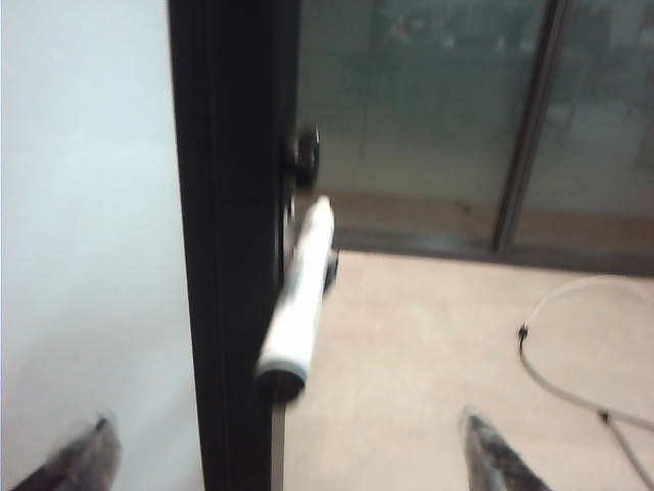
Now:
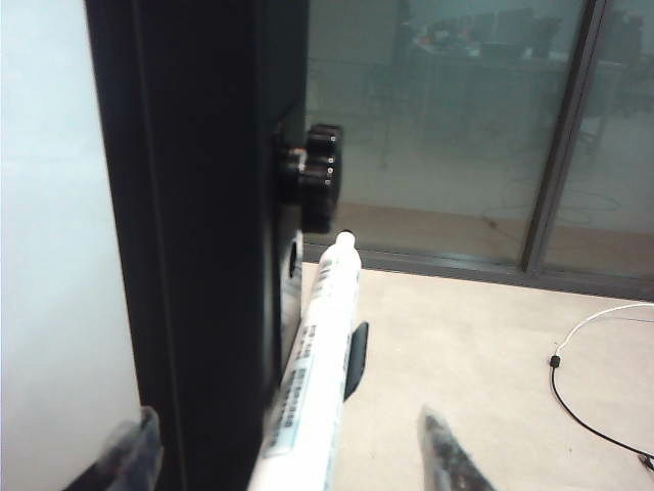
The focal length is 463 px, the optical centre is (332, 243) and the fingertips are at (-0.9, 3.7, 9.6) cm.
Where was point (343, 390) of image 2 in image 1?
[322, 293]
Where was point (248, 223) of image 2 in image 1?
[267, 186]
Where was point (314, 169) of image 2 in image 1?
[304, 157]
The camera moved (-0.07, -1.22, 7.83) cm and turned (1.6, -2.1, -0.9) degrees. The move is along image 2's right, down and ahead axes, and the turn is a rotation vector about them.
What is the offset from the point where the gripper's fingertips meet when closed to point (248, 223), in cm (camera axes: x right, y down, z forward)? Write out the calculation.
Match in image 1: (267, 186)
Lens distortion: small
Without the rotation = (267, 186) rotated by (-1.6, 2.1, 0.9) degrees = (285, 198)
Disparity in x = 285 − 248 = 37 px
Pixels from centre = 285 − 332 = -47 px
Depth = (focal length × move right − pixels from centre × move ahead) / disparity = (463 × (-0.07) − (-47) × 7.83) / 37 = (-32.41 − (-368.01)) / 37 = 335.6 / 37 = 9.1 cm
Right of the camera = (x − centre x) × depth / focal length = (248 − 332) × 9.1 / 463 = -1.7 cm
Down from the camera = (y − centre y) × depth / focal length = (223 − 243) × 9.1 / 463 = -0.4 cm
From the fingertips = (right, down, depth) − fingertips = (-1.7, -0.4, 9.1) − (-0.9, 3.7, 9.6) = (-0.8, -4.1, -0.5) cm
Would the fingertips close on that exact spot? no
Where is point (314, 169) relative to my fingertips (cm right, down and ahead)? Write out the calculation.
Match in image 1: (304, 157)
Lens distortion: small
Without the rotation = (304, 157) rotated by (-1.6, 2.1, 0.9) degrees = (322, 170)
Disparity in x = 322 − 314 = 8 px, too small to triangulate
Depth by eye ≈ 8.4 cm
Right of the camera = (x − centre x) × depth / focal length = (314 − 332) × 8.4 / 463 = -0.3 cm
Down from the camera = (y − centre y) × depth / focal length = (169 − 243) × 8.4 / 463 = -1.3 cm
From the fingertips = (right, down, depth) − fingertips = (-0.3, -1.3, 8.4) − (-0.9, 3.7, 9.6) = (0.6, -5.0, -1.2) cm
Would the fingertips close on that exact spot? no
